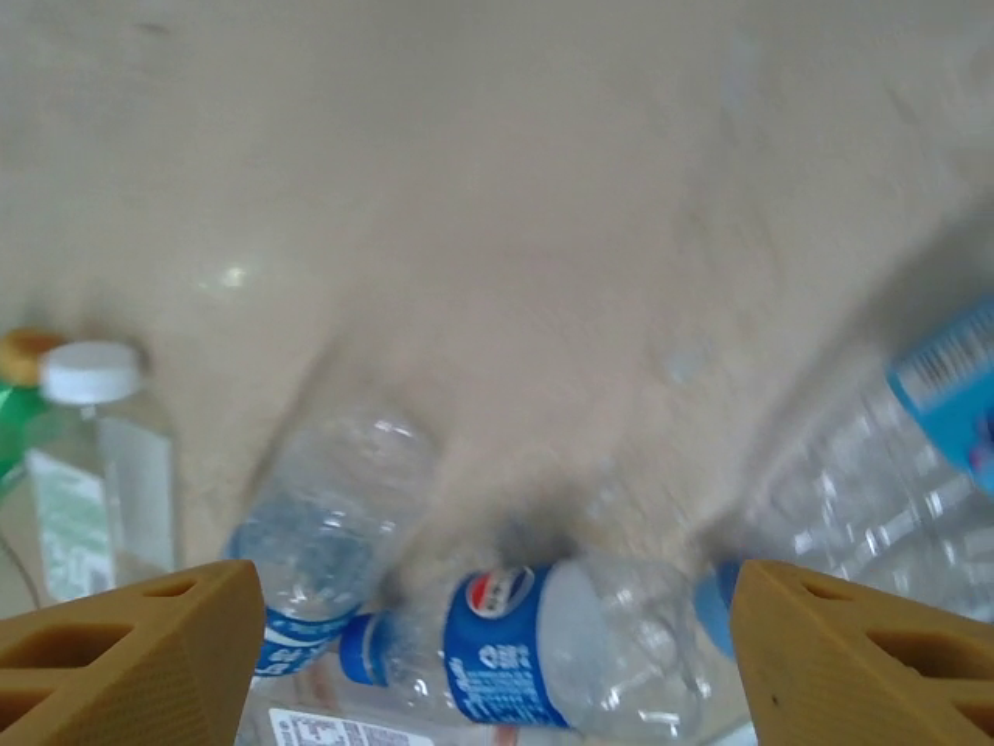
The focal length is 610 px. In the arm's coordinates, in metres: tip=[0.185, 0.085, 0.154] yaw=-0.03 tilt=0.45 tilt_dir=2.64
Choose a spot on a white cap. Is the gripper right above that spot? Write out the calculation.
White cap: at (84, 373)
Going straight down, the gripper lands at: (656, 367)
Offset right in the picture ≈ -0.253 m
Offset up in the picture ≈ -0.018 m
Picture right, in the arm's axes = (cos(yaw), sin(yaw)) = (cos(-0.03), sin(-0.03)) = (1.000, -0.030)
Picture up, in the arm's axes = (-sin(yaw), cos(yaw)) = (0.030, 1.000)
Move = offset right · picture right + offset up · picture up = -0.253 · (1.000, -0.030) + (-0.018) · (0.030, 1.000) = (-0.254, -0.010) m
Target = tip + move = (0.185, 0.085) + (-0.254, -0.010) = (-0.069, 0.075) m
Length of the move = √((-0.254)² + (-0.010)²) = 0.254 m
Lined up (within 0.02 m)? 0.254 ≥ 0.02, so no
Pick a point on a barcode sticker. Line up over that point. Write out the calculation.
Barcode sticker: at (960, 356)
Going straight down, the gripper lands at: (656, 367)
Offset right in the picture ≈ 0.078 m
Offset up in the picture ≈ 0.021 m
Picture right, in the arm's axes = (cos(yaw), sin(yaw)) = (cos(-0.03), sin(-0.03)) = (1.000, -0.030)
Picture up, in the arm's axes = (-sin(yaw), cos(yaw)) = (0.030, 1.000)
Move = offset right · picture right + offset up · picture up = 0.078 · (1.000, -0.030) + 0.021 · (0.030, 1.000) = (0.079, 0.019) m
Target = tip + move = (0.185, 0.085) + (0.079, 0.019) = (0.264, 0.104) m
Length of the move = √(0.079² + 0.019²) = 0.081 m
Lined up to begin with (within 0.02 m)? 0.081 ≥ 0.02, so no
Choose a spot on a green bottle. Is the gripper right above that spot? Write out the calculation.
Green bottle: at (25, 397)
Going straight down, the gripper lands at: (656, 367)
Offset right in the picture ≈ -0.324 m
Offset up in the picture ≈ -0.041 m
Picture right, in the arm's axes = (cos(yaw), sin(yaw)) = (cos(-0.03), sin(-0.03)) = (1.000, -0.030)
Picture up, in the arm's axes = (-sin(yaw), cos(yaw)) = (0.030, 1.000)
Move = offset right · picture right + offset up · picture up = -0.324 · (1.000, -0.030) + (-0.041) · (0.030, 1.000) = (-0.325, -0.031) m
Target = tip + move = (0.185, 0.085) + (-0.325, -0.031) = (-0.140, 0.054) m
Length of the move = √((-0.325)² + (-0.031)²) = 0.326 m
Lined up (within 0.02 m)? 0.326 ≥ 0.02, so no
